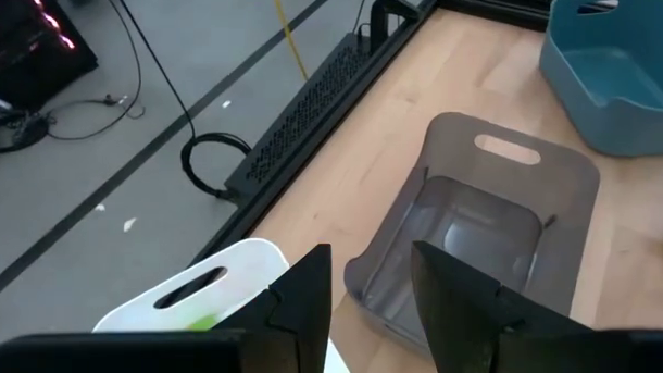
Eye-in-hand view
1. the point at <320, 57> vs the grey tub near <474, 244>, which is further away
point at <320, 57>
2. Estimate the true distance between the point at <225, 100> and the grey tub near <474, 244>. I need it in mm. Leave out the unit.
1597
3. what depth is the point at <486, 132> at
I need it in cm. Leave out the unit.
31.3
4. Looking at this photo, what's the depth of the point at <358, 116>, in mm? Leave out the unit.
437
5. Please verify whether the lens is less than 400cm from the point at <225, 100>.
yep
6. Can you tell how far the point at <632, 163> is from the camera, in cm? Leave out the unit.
36.6
